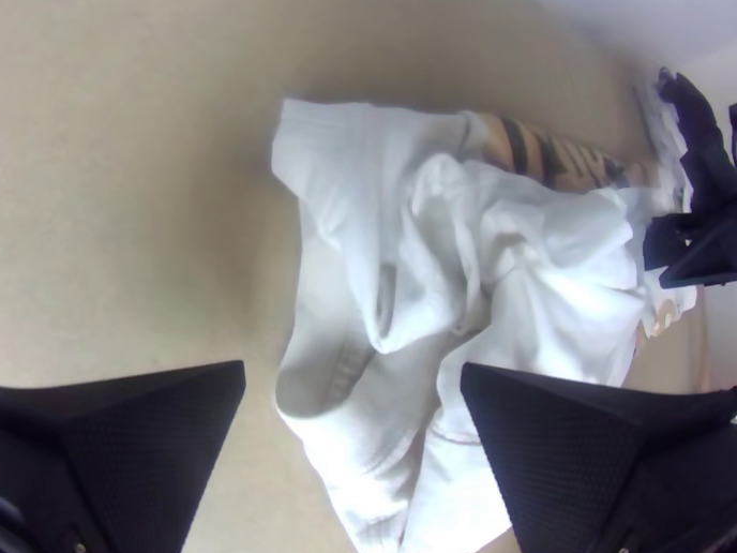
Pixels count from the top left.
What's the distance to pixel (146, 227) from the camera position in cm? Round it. About 12 cm from the camera.
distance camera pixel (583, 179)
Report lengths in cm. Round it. I'd say 26 cm.
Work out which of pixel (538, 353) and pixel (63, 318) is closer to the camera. Pixel (63, 318), it seems.
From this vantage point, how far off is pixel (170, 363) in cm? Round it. Close to 11 cm.
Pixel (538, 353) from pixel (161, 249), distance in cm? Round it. They're about 15 cm apart.
